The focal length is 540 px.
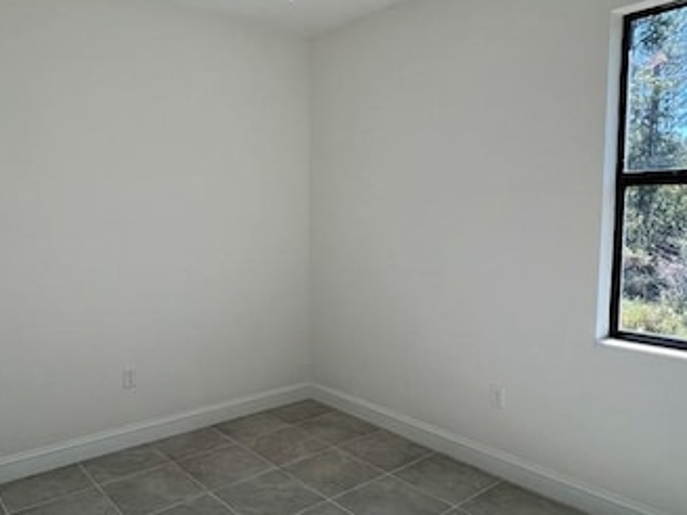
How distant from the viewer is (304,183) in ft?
13.4

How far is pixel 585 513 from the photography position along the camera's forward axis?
271 centimetres

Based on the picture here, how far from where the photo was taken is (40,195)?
2.80 meters

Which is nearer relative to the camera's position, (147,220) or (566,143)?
(566,143)

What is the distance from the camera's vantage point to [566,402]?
2.80m

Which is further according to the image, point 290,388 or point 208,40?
point 290,388

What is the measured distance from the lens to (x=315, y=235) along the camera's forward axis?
4118 millimetres

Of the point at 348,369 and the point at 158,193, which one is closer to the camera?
the point at 158,193

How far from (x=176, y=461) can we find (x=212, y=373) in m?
0.69

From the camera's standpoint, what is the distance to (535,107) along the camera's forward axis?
9.27 feet

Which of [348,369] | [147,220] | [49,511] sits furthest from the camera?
[348,369]

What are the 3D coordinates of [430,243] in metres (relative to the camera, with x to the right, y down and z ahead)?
(0.50, -0.08, 3.35)

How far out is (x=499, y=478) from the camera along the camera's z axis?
9.97 ft

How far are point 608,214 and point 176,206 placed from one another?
240 cm

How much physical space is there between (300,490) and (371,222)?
5.75 ft

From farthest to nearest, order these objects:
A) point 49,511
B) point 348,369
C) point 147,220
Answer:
point 348,369, point 147,220, point 49,511

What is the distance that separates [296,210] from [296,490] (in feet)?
6.58

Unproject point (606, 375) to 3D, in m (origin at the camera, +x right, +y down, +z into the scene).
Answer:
(1.20, 0.55, 2.66)

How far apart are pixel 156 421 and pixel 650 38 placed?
11.0 feet

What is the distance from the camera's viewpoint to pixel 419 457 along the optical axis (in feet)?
10.7

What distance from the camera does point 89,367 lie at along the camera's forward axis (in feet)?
9.99

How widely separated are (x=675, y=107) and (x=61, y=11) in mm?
3074

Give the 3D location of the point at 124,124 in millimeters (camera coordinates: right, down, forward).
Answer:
(-1315, -789, 3101)
